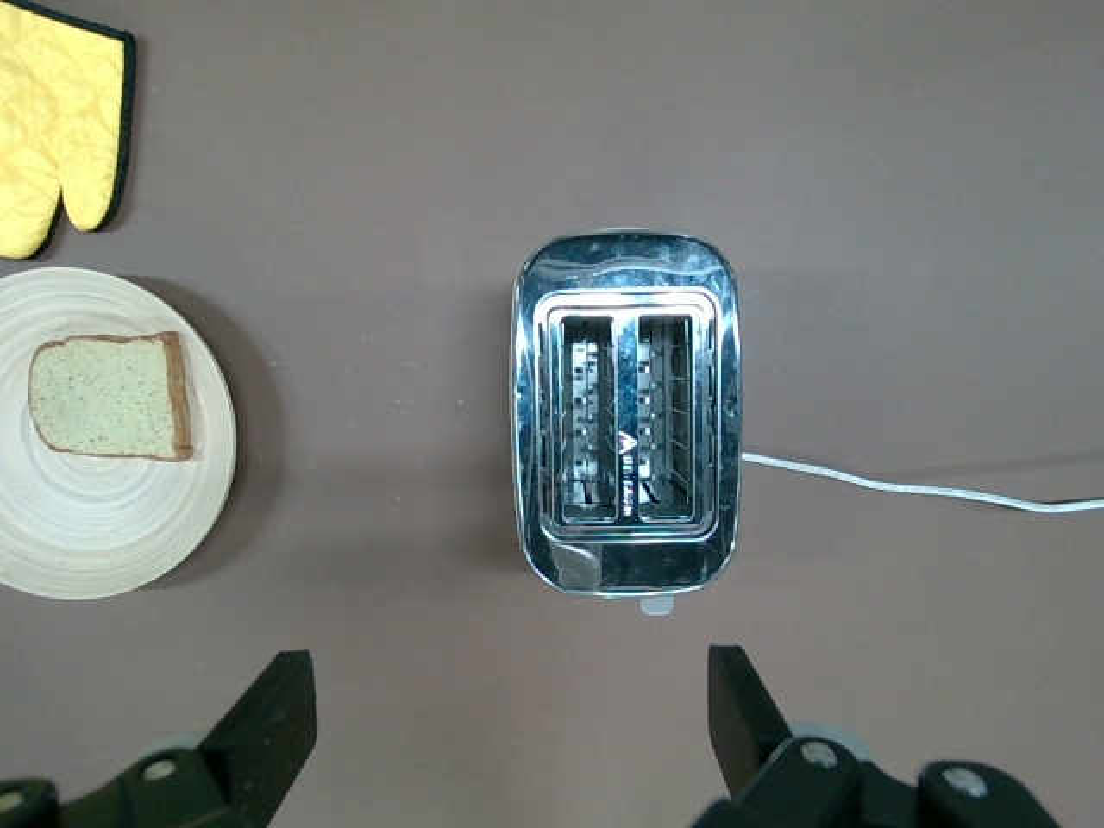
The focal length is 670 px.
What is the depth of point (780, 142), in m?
0.605
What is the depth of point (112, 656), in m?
0.654
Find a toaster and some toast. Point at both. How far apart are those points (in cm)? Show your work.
Toaster: pixel (628, 414), depth ≈ 44.8 cm
Toast: pixel (112, 397), depth ≈ 59.7 cm
Offset across the image ≈ 44.9 cm
Depth offset = 59.7 − 44.8 = 14.9 cm
Total distance = √(offset across the image² + depth offset²) = √(44.9² + 14.9²) = 47.3 cm
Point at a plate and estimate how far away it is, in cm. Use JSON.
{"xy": [87, 518], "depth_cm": 62.8}
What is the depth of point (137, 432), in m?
0.598
